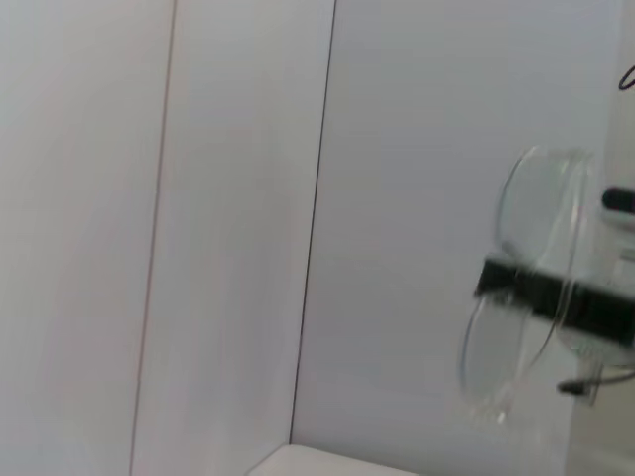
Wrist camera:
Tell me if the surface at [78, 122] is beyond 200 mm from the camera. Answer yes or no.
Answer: Yes
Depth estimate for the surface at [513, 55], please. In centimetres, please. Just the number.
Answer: 77.8
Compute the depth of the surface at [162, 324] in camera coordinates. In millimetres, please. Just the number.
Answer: 530
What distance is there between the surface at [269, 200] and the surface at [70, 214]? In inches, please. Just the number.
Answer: 12.5
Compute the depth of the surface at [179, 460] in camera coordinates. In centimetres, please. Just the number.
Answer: 58.7
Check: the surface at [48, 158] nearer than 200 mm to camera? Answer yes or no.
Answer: No
